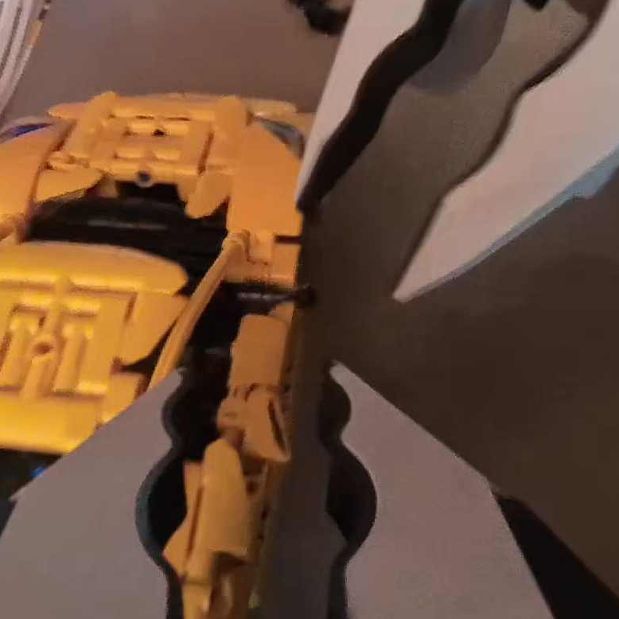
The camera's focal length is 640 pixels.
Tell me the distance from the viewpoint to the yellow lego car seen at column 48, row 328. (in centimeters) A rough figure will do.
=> It's 17 centimeters away.
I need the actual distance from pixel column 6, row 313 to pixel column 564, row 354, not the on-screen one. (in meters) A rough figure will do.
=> My estimate is 0.19 meters.
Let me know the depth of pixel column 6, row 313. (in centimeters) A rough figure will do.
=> The depth is 17 centimeters.
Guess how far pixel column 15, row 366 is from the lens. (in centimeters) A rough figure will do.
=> 16 centimeters from the camera.
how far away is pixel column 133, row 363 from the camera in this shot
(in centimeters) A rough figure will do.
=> About 17 centimeters.
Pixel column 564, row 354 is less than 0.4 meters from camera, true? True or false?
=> true
